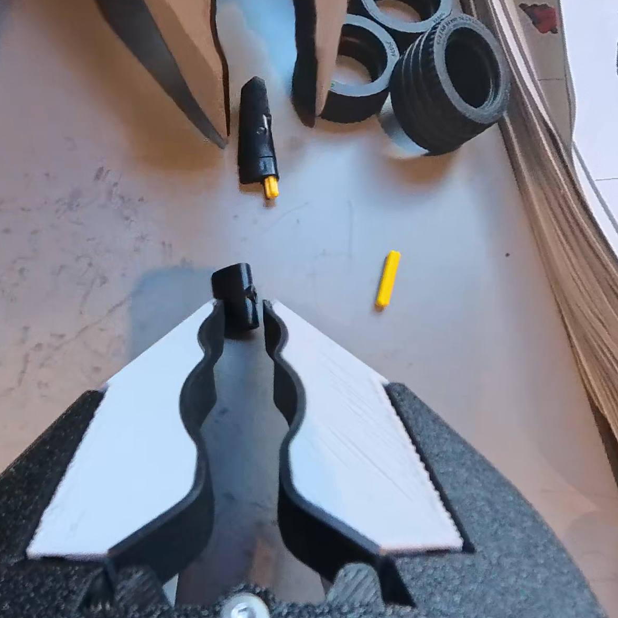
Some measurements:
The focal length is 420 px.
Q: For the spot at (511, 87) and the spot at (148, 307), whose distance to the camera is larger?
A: the spot at (511, 87)
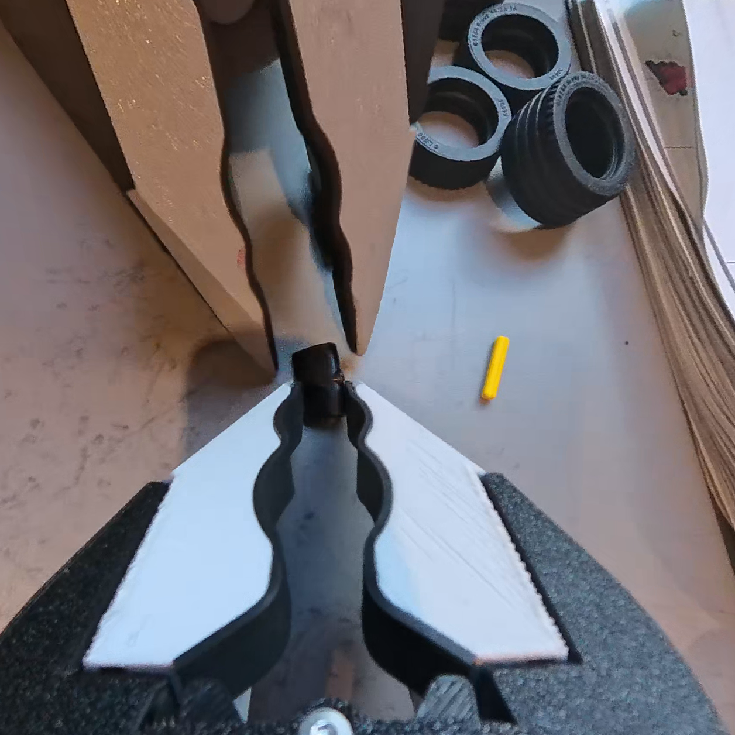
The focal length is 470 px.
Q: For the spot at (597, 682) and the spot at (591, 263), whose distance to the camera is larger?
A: the spot at (591, 263)
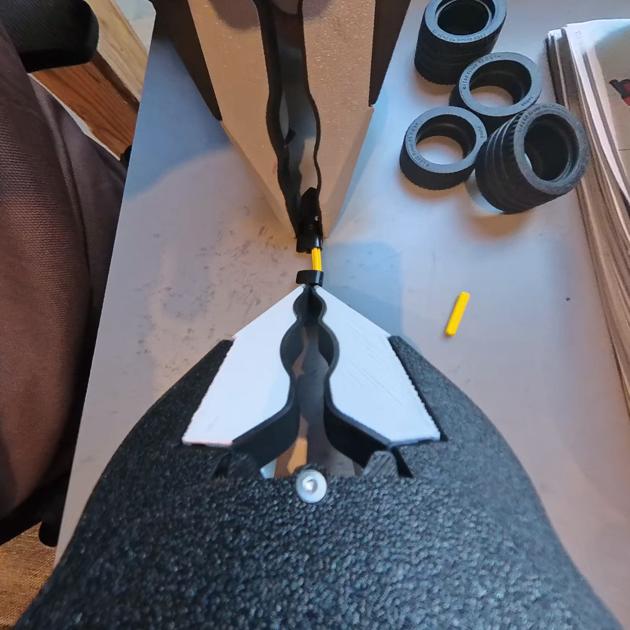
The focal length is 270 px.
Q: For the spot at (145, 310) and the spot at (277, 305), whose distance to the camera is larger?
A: the spot at (145, 310)
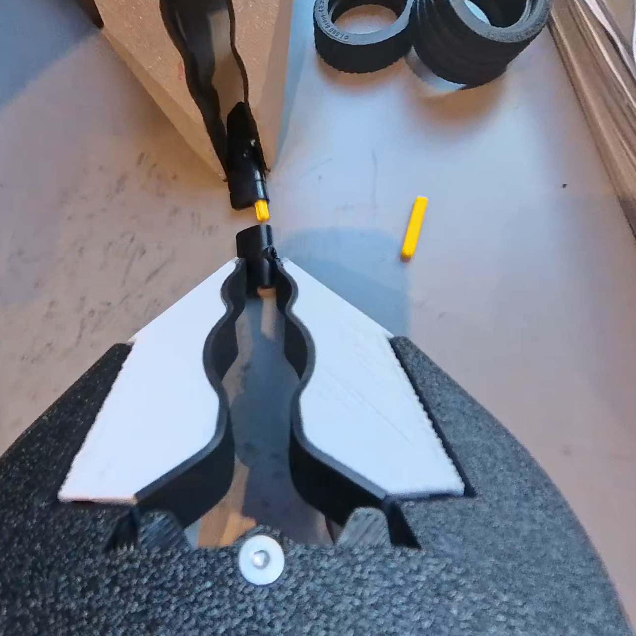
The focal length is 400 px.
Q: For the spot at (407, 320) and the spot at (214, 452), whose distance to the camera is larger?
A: the spot at (407, 320)
